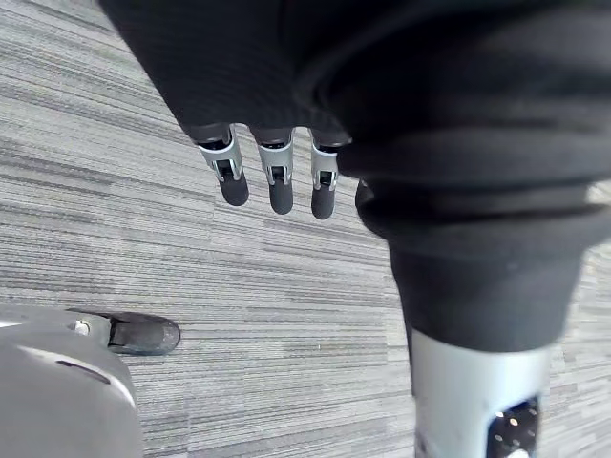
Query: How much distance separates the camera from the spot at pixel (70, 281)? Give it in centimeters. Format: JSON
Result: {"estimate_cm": 45.9}
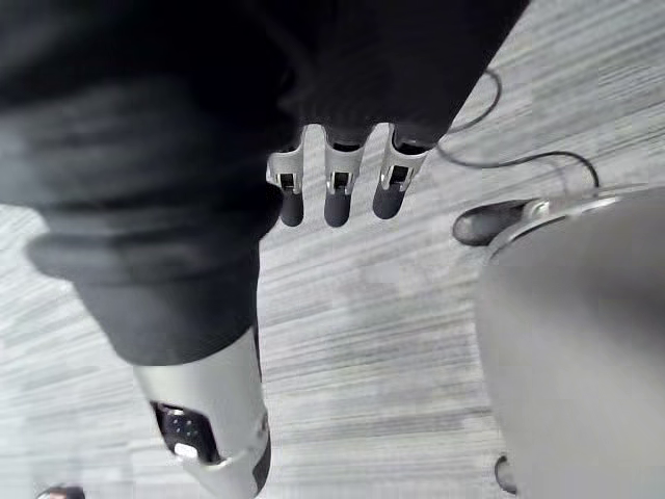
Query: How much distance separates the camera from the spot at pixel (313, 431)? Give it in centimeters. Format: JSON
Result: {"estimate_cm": 63.8}
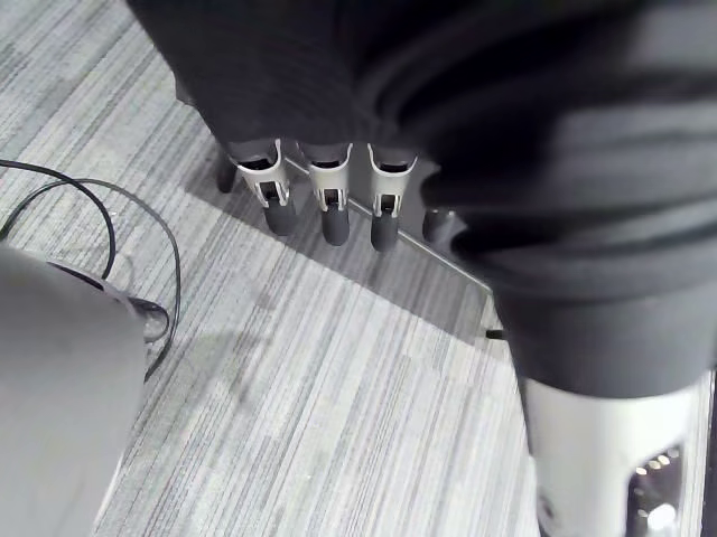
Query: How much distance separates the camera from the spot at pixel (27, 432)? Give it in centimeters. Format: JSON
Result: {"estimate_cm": 15.2}
